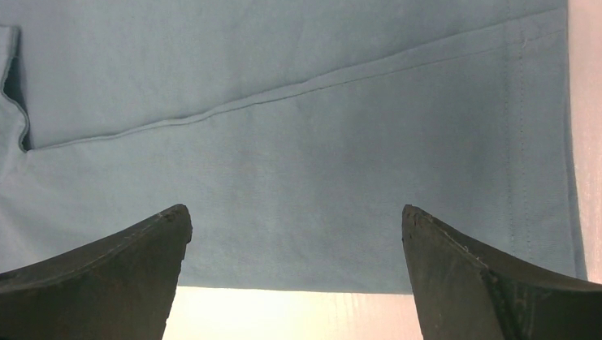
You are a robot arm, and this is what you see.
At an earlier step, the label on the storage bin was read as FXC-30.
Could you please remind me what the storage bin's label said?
The storage bin's label said FXC-30.

Depth to the spot at <448, 262>, please. In millimetres, please.
About 97 millimetres.

Which is farther away in this picture, the hem @ <543, 158> or the spot at <290, 207>?
That would be the spot at <290, 207>.

What depth does the camera see the spot at <215, 52> at (millimetres)?
Somewhere near 225 millimetres.

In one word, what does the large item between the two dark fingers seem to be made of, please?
Fabric

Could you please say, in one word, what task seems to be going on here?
Folding

Give an estimate of the distance between the spot at <290, 207> and the hem @ <543, 158>. In millimetres, please.
Somewhere around 137 millimetres.

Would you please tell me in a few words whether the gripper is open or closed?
It is open

